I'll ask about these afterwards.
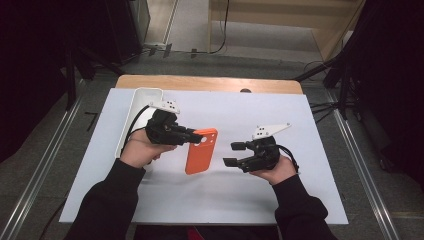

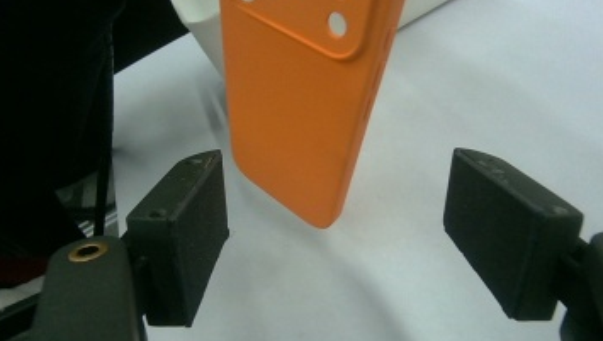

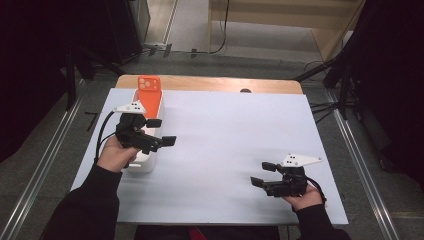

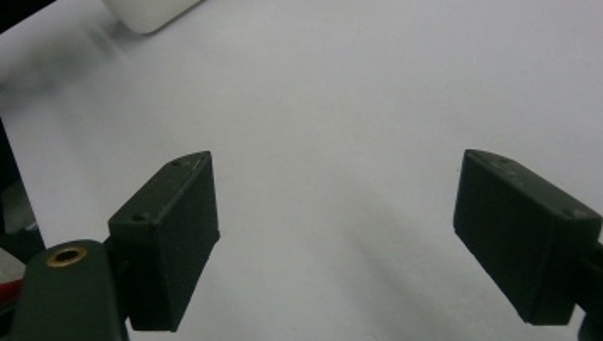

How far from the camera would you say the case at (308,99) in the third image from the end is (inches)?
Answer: 5.8
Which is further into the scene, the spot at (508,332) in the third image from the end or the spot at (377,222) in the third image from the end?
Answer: spot at (377,222) in the third image from the end
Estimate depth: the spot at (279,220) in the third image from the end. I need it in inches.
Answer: 10.0
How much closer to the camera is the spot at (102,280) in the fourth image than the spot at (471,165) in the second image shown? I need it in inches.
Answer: 1.1
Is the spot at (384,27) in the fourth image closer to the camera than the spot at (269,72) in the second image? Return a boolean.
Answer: False
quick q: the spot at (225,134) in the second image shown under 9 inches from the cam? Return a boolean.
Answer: False
